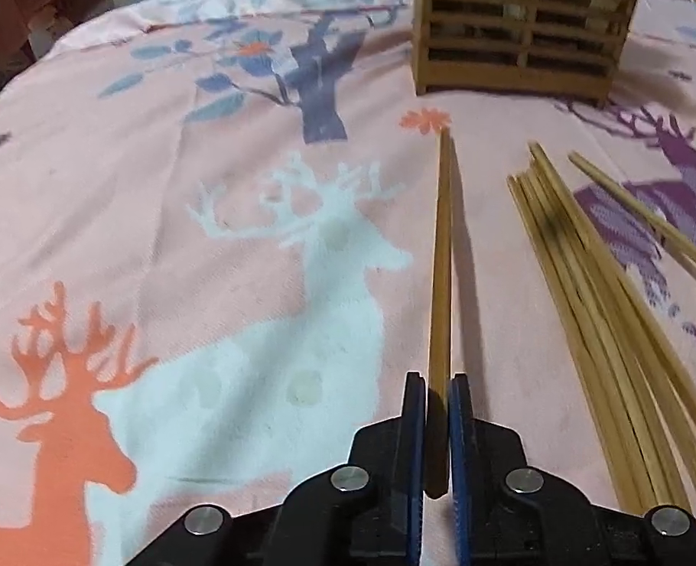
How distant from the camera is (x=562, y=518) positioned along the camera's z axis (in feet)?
0.213

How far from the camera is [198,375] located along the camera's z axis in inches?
6.49

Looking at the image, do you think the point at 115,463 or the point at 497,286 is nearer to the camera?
the point at 115,463

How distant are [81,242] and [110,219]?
1.9 centimetres

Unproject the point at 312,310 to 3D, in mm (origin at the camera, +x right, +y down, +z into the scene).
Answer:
(-14, 11, 182)

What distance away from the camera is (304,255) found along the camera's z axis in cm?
19.9

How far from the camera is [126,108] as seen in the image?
11.37 inches

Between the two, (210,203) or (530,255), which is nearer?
(530,255)

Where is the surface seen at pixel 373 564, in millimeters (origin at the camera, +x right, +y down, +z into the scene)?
(2, 46, 67)

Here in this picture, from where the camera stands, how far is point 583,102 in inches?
11.26

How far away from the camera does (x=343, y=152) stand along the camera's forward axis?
244 mm

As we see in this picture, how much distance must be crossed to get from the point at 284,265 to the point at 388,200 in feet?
0.197

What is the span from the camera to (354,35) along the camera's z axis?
0.327 m

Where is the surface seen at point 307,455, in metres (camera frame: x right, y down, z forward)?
(-0.015, 0.056, 0.146)

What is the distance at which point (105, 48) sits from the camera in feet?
1.277

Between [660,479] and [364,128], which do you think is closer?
[660,479]

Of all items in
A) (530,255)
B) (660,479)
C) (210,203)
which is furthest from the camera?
(210,203)

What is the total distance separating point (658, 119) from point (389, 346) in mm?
269

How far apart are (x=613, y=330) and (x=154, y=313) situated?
18.6 centimetres

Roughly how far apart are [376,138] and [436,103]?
0.190ft

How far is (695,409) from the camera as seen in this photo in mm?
142

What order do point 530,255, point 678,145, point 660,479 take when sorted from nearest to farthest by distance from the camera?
point 660,479 < point 530,255 < point 678,145

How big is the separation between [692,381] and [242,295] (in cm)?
18.8
